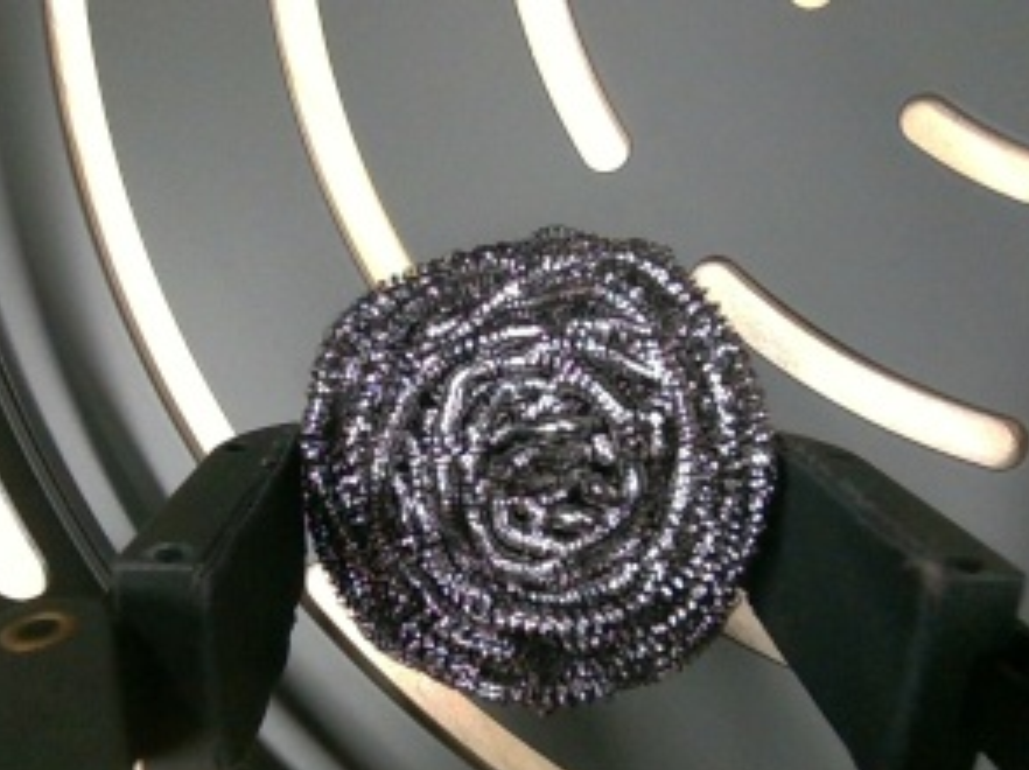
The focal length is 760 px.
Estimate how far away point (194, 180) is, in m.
0.130
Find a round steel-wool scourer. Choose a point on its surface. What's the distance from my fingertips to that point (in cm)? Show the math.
Where the fingertips would meet: pixel (510, 463), depth: about 11.2 cm
Round steel-wool scourer: pixel (540, 453), depth: about 7.2 cm
Forward = object depth - fingertip depth = 7.2 - 11.2 = -4.0 cm
Right of the fingertips: about 0.0 cm
Down from the fingertips: about -0.3 cm
Total distance = sqrt(forward^2 + right^2 + down^2) = sqrt((-4.0)^2 + 0.0^2 + (-0.3)^2) = 4.0 cm
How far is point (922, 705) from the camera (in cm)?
6.4
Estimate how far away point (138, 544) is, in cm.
6.5
